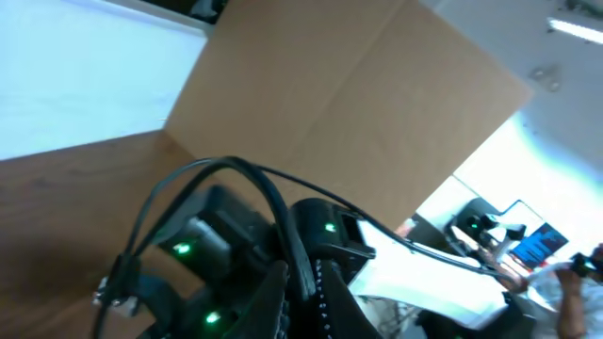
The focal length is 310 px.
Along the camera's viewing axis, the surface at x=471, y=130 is 32.2 in out.
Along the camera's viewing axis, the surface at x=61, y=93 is 24.8 in out.
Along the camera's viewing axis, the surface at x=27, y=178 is 24.4 in out.
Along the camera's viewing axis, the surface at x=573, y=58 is 103.4 in out.
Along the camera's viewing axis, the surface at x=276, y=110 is 36.8 in out.
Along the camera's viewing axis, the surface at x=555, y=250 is 94.7 in out.
